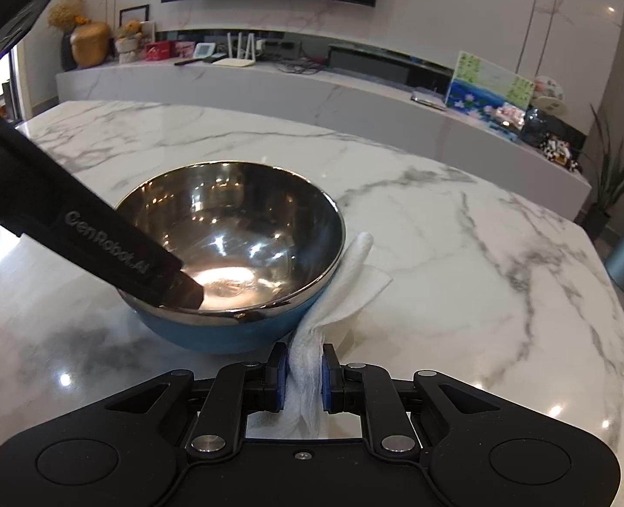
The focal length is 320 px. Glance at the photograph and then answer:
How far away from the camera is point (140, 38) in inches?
58.03

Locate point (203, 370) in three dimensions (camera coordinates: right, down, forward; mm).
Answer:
(-62, 66, 169)

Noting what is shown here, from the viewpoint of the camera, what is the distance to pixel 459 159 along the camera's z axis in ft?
4.065

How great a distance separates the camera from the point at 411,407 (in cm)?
8.2

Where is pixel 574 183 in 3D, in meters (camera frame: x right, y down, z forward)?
(1.165, -0.335, 1.060)

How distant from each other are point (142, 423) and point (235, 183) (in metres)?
0.168

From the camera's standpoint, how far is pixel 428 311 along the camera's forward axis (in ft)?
0.744

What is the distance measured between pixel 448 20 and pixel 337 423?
1585mm

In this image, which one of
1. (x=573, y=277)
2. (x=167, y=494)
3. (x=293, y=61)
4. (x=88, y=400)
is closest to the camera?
(x=167, y=494)

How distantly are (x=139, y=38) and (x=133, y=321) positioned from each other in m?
2.116

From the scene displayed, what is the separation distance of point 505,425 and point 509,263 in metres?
0.290

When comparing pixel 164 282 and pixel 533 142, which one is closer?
pixel 164 282

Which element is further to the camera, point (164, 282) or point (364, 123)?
point (364, 123)

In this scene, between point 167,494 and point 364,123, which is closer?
point 167,494

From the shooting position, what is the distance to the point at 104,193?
284 mm

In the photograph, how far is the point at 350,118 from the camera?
1.302m

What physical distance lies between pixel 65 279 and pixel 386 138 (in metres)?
1.322

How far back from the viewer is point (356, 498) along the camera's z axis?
0.134ft

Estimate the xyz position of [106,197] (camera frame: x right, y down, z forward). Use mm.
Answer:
(-209, -61, 280)

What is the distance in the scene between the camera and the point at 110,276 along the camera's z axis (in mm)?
104

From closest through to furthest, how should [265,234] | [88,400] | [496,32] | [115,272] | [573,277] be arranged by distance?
[115,272]
[88,400]
[265,234]
[573,277]
[496,32]

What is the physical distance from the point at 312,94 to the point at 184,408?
4.650 feet

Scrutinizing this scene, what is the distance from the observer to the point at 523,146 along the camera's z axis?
3.677 ft
